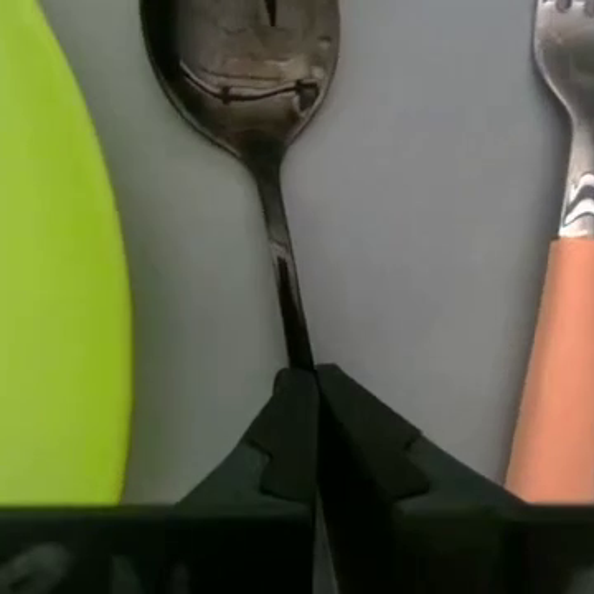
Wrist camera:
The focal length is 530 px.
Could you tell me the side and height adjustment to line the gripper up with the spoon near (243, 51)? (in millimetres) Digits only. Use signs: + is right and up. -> (-16, +64)
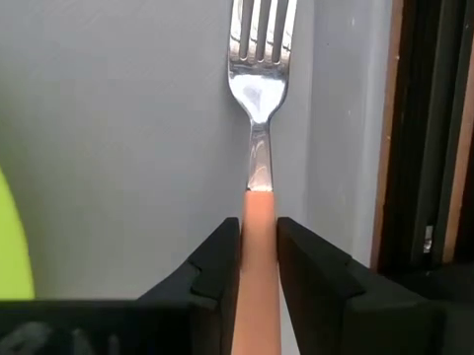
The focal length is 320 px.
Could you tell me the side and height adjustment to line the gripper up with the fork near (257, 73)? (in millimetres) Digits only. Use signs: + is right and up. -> (-2, +50)
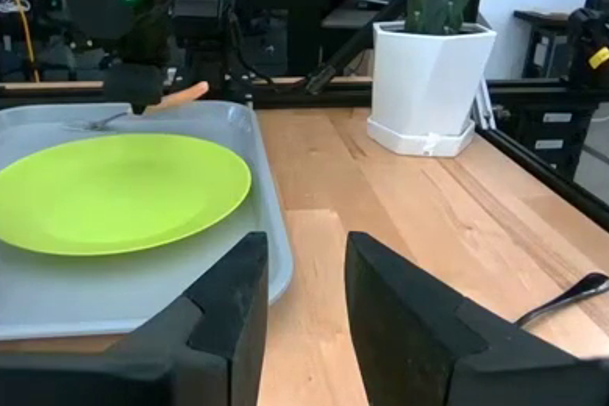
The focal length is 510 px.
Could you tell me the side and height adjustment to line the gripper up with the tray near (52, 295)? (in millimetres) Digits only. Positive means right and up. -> (-156, -150)
